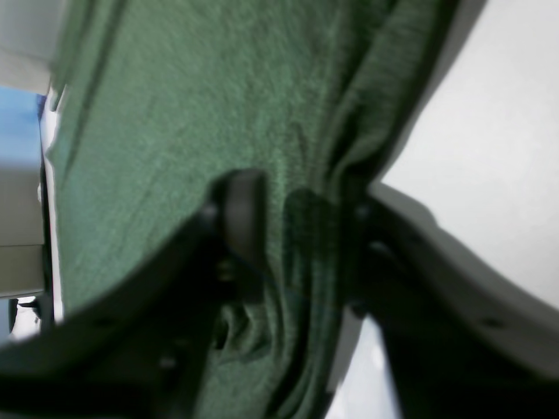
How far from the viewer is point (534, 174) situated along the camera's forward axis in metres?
0.068

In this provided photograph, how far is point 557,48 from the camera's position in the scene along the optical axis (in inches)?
2.57

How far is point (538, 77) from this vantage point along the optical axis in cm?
6.7

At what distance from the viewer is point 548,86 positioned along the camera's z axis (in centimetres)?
6.6

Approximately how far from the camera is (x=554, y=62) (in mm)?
66

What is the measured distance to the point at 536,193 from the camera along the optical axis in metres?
0.068

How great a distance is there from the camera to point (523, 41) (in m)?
0.069

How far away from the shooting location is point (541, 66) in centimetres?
6.7
